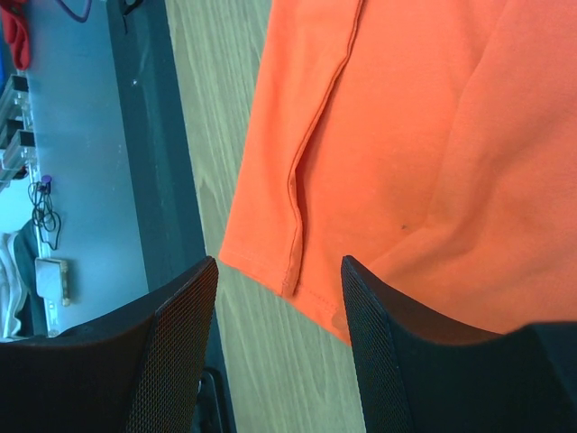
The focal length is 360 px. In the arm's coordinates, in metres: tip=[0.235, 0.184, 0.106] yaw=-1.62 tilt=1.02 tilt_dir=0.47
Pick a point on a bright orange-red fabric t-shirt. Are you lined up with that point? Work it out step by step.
Bright orange-red fabric t-shirt: pixel (411, 149)
Where the gripper would land if lowered vertically: (378, 244)
Offset right in the picture: about 0.022 m
Offset up in the picture: about 0.056 m
Picture right, in the arm's axes = (cos(yaw), sin(yaw)) = (cos(-1.62), sin(-1.62)) = (-0.049, -0.999)
Picture up, in the arm's axes = (-sin(yaw), cos(yaw)) = (0.999, -0.049)
Move = offset right * picture right + offset up * picture up = 0.022 * (-0.049, -0.999) + 0.056 * (0.999, -0.049) = (0.055, -0.025) m
Target = tip + move = (0.235, 0.184) + (0.055, -0.025) = (0.290, 0.159) m
Distance to move = sqrt(0.055^2 + (-0.025)^2) = 0.060 m
Lined up (within 0.02 m)? 0.060 >= 0.02, so no
